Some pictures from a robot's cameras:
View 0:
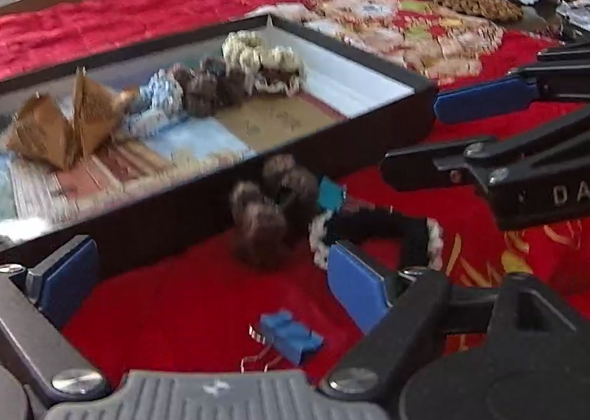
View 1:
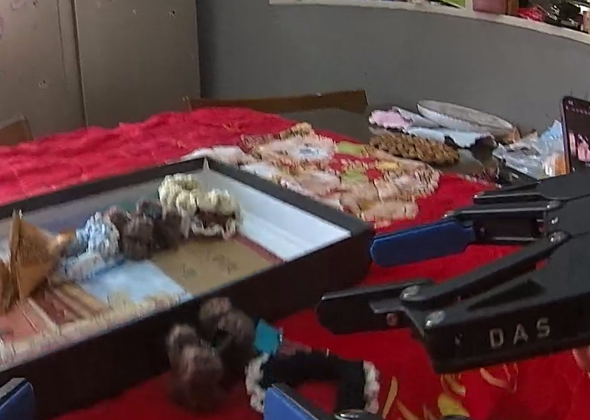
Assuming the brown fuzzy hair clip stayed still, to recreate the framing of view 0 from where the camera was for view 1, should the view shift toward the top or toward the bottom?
Toward the bottom.
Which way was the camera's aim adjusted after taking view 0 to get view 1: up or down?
Up.
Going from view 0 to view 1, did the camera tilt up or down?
Up.
